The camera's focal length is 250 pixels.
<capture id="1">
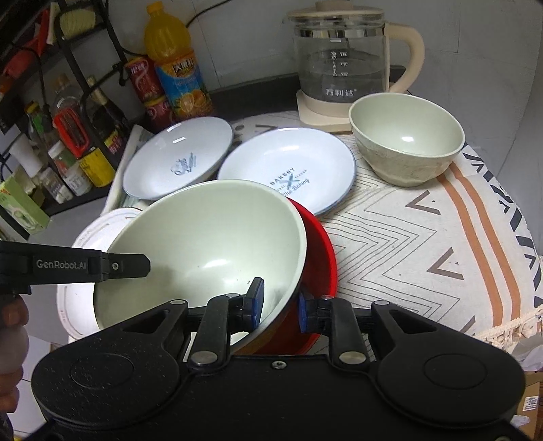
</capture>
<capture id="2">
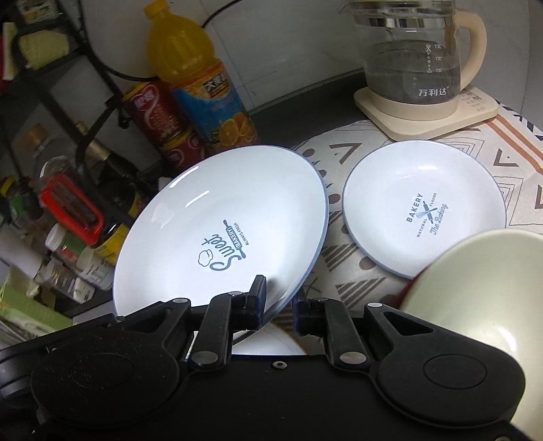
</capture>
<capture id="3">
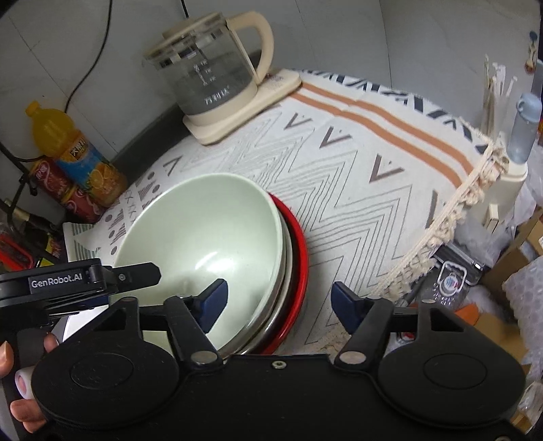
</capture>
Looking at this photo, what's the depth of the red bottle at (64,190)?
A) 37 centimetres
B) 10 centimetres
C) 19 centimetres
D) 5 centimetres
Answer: A
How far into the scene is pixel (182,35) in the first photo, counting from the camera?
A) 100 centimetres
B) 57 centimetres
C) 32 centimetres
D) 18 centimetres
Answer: C
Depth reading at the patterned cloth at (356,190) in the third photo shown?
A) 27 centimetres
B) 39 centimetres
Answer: A
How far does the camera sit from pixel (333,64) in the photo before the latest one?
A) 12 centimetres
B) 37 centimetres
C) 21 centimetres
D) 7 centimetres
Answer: B
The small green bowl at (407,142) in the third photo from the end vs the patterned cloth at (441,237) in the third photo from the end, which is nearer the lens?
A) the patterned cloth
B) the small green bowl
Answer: A
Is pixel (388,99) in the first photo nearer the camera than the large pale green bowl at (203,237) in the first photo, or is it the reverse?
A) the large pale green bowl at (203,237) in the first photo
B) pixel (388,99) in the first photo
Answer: A
